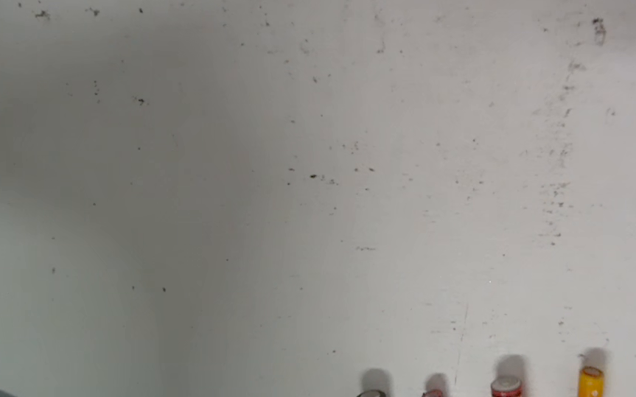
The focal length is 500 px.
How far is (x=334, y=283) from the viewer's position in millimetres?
227

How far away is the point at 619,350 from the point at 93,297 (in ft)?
0.813

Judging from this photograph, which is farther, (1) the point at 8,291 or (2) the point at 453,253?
(1) the point at 8,291

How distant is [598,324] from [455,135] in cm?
9.4

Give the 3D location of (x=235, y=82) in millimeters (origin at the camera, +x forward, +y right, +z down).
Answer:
(236, -31, -46)

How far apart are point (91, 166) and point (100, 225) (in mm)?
25

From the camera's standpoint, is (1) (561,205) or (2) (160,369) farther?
(2) (160,369)

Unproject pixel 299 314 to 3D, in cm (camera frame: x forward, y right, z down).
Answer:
(23.6, -0.6, 5.0)

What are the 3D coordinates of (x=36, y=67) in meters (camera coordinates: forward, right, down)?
(0.278, -0.121, -0.054)

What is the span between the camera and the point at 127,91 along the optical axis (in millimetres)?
259

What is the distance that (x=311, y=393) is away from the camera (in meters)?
0.238

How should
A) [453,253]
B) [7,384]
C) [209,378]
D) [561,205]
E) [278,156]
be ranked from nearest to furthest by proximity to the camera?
[561,205] → [453,253] → [278,156] → [209,378] → [7,384]

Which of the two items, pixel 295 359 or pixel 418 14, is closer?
pixel 418 14

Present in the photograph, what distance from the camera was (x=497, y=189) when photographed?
19.1 centimetres

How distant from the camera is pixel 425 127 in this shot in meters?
0.202

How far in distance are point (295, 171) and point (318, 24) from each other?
5.8cm

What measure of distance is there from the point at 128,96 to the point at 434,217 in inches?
5.80

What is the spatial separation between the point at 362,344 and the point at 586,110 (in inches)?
5.28

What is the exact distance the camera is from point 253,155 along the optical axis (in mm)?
237

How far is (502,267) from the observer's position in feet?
0.635

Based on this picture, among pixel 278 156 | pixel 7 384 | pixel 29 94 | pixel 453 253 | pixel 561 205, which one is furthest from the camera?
pixel 7 384

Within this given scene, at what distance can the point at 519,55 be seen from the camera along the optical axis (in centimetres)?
18.3

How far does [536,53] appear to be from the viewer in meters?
0.180
